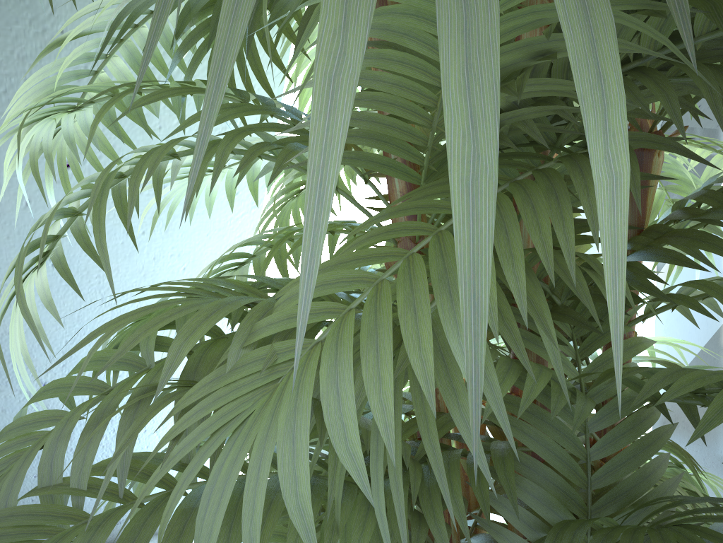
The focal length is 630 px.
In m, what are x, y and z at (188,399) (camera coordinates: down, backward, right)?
(0.07, -0.32, -0.09)

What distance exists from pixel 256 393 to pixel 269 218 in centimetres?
45

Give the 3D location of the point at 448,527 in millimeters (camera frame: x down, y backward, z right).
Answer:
(182, -445, 62)

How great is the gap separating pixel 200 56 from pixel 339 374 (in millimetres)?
431

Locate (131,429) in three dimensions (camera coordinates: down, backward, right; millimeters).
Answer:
(79, -314, -115)

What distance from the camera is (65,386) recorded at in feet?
1.31

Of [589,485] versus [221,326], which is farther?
[221,326]

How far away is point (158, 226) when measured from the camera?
139 centimetres

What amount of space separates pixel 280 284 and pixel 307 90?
52cm

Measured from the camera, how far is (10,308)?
4.58 ft

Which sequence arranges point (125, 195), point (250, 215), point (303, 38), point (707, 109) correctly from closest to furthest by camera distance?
1. point (303, 38)
2. point (125, 195)
3. point (250, 215)
4. point (707, 109)

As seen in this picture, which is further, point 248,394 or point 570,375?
point 570,375

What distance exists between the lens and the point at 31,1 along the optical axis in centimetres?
102

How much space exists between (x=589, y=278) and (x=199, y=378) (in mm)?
284

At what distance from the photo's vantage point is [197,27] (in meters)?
0.59

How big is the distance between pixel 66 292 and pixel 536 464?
4.16 feet

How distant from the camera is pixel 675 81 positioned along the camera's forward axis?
381 millimetres

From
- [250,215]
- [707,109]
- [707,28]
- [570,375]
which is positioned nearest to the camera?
[707,28]

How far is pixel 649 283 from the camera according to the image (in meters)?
0.42

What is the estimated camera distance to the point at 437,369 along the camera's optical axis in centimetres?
33

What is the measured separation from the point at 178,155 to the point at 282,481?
28cm

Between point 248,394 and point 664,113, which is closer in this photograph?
point 248,394

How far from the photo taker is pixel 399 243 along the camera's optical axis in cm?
49
